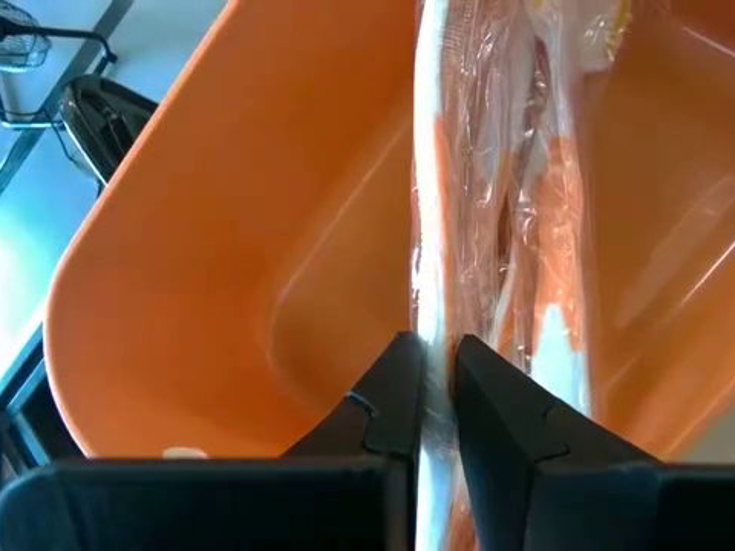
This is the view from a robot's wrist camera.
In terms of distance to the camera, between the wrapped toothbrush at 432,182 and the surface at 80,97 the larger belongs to the surface at 80,97.
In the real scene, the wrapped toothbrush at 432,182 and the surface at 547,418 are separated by 2.5in, point to point.
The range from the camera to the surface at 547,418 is 2.6in.
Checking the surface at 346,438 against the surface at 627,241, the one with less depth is the surface at 346,438.
